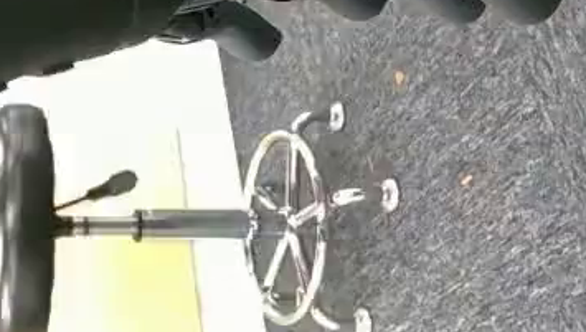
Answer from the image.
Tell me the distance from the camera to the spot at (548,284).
61.0 cm

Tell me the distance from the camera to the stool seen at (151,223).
87.0 cm

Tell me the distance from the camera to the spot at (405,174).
78.9 cm

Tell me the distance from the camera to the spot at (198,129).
116.6 cm

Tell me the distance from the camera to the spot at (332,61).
92.6 cm

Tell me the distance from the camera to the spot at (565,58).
59.9 cm

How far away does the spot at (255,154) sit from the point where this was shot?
110.1 cm

